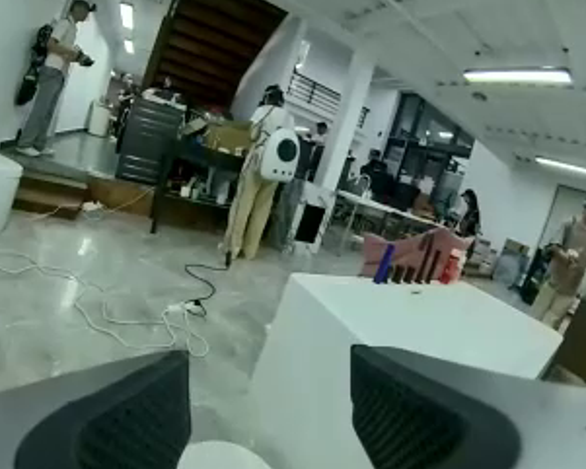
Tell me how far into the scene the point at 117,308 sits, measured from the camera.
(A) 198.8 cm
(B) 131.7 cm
B

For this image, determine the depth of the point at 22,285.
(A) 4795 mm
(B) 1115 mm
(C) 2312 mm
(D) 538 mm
B

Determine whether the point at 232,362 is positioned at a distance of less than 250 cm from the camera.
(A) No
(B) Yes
B

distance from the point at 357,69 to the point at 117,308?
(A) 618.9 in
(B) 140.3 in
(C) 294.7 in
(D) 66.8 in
B

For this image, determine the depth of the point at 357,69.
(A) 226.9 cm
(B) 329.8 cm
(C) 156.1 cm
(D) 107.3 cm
B

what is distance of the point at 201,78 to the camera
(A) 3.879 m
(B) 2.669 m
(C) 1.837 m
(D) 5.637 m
A

